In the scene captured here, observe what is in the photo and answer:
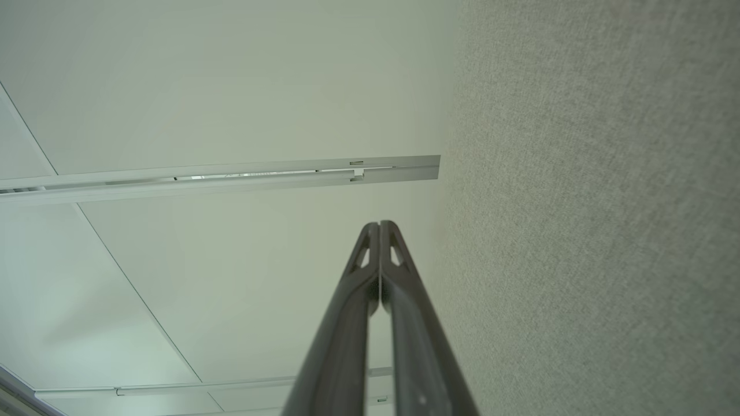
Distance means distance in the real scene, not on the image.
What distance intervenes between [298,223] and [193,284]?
0.444 m

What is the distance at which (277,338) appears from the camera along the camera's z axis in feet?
3.714

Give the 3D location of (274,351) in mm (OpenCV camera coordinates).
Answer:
(-392, 604, 1180)

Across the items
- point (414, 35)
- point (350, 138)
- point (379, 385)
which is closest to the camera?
point (414, 35)

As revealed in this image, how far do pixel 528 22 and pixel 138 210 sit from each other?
0.961m

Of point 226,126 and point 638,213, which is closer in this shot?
point 638,213

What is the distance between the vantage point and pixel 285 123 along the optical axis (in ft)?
2.232

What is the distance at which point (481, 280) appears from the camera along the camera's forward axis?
273 millimetres

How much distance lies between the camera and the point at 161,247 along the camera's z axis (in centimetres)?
84.7

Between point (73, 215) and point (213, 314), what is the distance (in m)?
0.524

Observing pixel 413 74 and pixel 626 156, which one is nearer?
pixel 626 156

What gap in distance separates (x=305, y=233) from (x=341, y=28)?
1.784 feet

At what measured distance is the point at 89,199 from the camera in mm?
728

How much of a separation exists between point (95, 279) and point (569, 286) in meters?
1.247

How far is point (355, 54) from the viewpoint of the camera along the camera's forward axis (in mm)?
607

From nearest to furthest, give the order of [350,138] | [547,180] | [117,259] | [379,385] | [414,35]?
[547,180] < [414,35] < [350,138] < [117,259] < [379,385]

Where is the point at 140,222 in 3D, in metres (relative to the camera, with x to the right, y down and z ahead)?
(-0.650, 0.042, 0.796)

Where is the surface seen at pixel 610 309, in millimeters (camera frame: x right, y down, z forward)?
(121, 51, 137)

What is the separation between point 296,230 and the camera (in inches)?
33.41

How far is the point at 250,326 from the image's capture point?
3.536ft

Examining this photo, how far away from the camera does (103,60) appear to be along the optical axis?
1.910ft

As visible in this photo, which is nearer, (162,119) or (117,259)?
(162,119)

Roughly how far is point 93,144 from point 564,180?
3.125 ft
